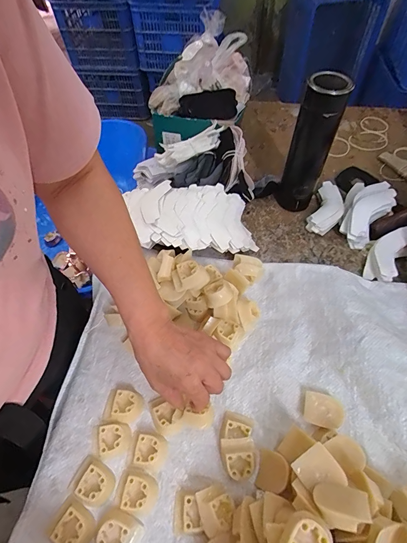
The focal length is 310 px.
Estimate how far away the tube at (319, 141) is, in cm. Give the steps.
Edges: (335, 72), (283, 209)
Real size ≈ 24.7 cm
Apparent size = √((335 − 283)² + (209 − 72)²) = 147 px
Distance from the camera = focal length × real size ÷ apparent size = 310 × 24.7 ÷ 147 = 52.1 cm
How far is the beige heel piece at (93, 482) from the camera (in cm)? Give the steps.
Edges: (105, 464), (81, 502)
Real size ≈ 5.0 cm
Apparent size = √((105 − 81)² + (502 − 464)²) = 45 px
Distance from the camera = focal length × real size ÷ apparent size = 310 × 5.0 ÷ 45 = 34.4 cm
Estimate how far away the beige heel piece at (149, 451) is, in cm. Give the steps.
Edges: (153, 433), (144, 469)
Real size ≈ 4.4 cm
Apparent size = √((153 − 144)² + (469 − 433)²) = 37 px
Distance from the camera = focal length × real size ÷ apparent size = 310 × 4.4 ÷ 37 = 36.9 cm
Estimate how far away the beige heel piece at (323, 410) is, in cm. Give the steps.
Edges: (303, 410), (344, 410)
Real size ≈ 5.2 cm
Apparent size = 344 − 303 = 41 px
Distance from the camera = focal length × real size ÷ apparent size = 310 × 5.2 ÷ 41 = 39.3 cm
